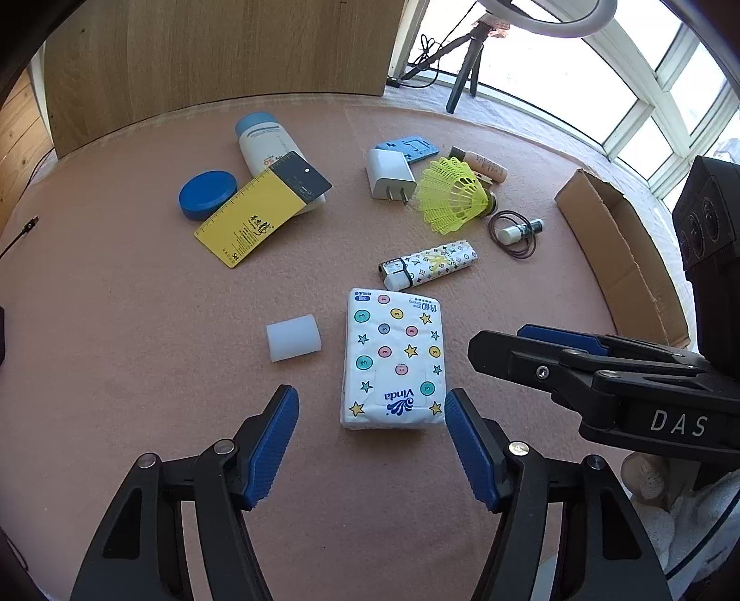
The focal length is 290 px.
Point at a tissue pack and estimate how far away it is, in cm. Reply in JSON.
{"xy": [393, 361], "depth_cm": 14.3}
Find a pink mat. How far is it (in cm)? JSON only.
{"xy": [138, 347], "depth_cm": 13.7}
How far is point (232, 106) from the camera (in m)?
0.27
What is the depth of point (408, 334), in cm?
15.1
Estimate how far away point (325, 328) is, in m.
0.17
